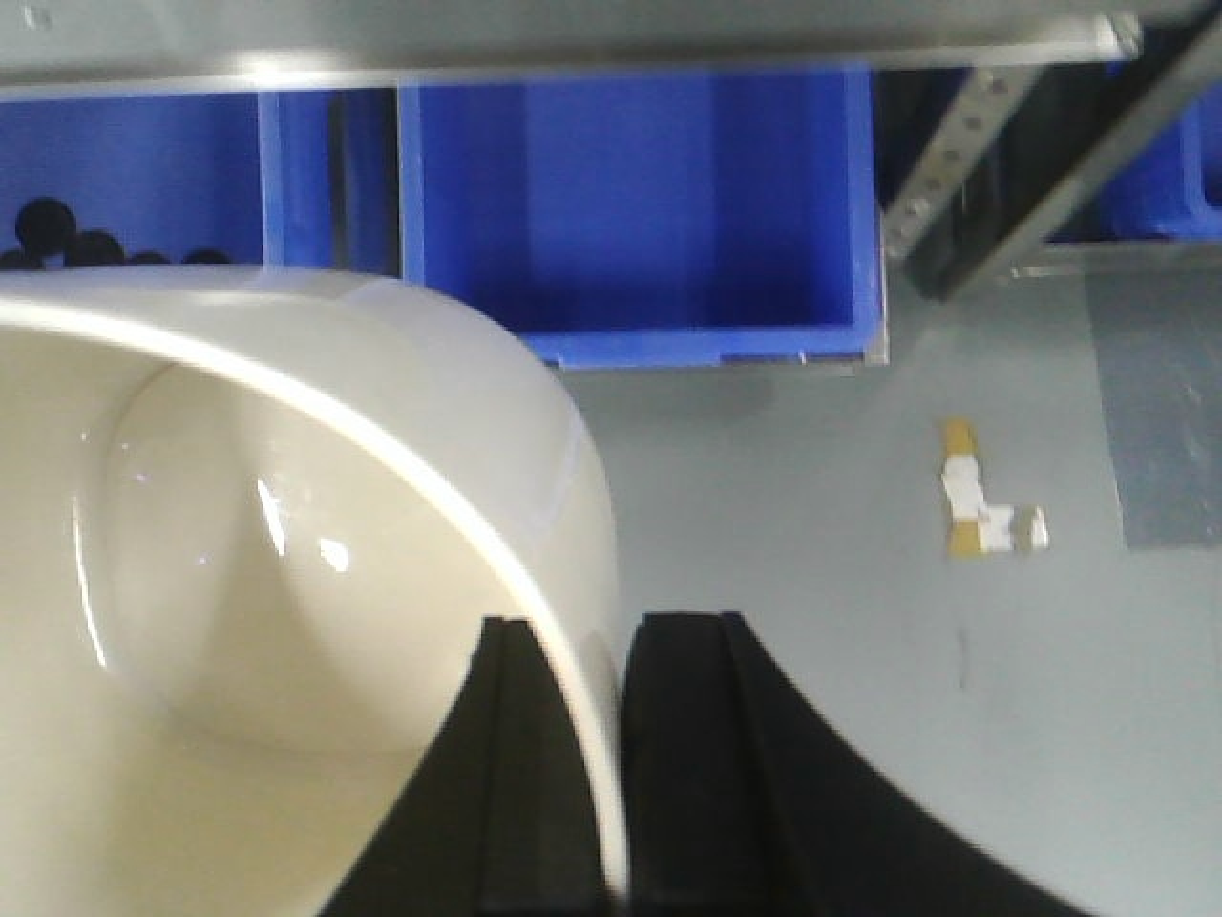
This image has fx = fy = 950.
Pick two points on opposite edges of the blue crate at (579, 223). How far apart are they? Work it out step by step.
Actual size ≈ 39.1 cm
Opposite edges: (404, 230), (875, 212)
Size in the image = √((875 - 404)² + (230 - 212)²) = 471 px
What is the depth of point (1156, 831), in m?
0.962
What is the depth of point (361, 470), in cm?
16.3
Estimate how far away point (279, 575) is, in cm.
17.1
